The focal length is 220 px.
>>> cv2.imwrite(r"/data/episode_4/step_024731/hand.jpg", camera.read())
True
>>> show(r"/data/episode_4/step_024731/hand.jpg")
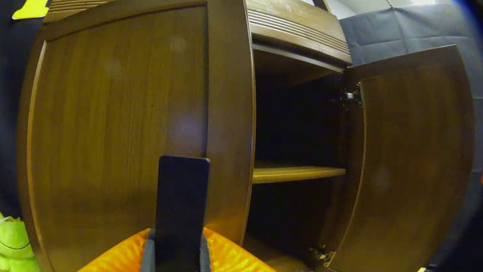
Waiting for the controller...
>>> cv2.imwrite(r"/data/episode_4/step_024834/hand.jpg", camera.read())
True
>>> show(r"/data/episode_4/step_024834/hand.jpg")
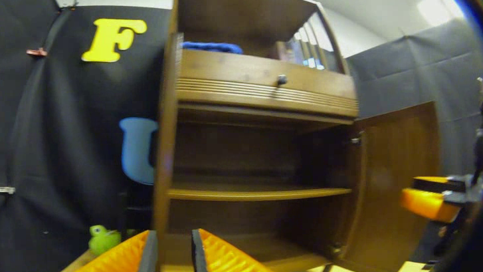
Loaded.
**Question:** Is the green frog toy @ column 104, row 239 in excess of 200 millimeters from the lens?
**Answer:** Yes

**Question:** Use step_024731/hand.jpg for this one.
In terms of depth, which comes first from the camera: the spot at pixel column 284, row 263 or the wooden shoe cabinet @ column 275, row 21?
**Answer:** The wooden shoe cabinet @ column 275, row 21

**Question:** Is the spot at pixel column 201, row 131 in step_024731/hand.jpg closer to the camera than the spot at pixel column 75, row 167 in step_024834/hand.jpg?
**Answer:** Yes

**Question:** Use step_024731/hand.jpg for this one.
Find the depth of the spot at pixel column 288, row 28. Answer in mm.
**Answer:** 328 millimeters

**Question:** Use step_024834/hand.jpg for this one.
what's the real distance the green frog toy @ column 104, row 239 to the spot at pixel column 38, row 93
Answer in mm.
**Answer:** 779 millimeters

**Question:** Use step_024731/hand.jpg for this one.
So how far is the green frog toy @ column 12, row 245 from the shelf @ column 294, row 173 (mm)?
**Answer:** 552 millimeters

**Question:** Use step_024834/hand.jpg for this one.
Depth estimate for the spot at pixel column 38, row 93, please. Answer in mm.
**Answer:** 594 millimeters

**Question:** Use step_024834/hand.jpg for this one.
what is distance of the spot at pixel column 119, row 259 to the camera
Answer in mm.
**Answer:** 78 millimeters

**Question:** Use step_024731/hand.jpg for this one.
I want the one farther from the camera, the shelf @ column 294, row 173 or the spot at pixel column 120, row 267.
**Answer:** The shelf @ column 294, row 173

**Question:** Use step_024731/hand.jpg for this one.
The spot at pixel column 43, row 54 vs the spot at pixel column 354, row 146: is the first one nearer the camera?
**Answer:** Yes

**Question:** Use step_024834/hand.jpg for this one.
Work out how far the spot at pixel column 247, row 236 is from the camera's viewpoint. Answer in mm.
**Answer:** 839 millimeters

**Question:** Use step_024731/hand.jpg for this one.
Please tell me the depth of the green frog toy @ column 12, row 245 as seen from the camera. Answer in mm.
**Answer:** 166 millimeters

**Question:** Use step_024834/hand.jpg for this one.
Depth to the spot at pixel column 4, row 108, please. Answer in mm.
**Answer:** 413 millimeters

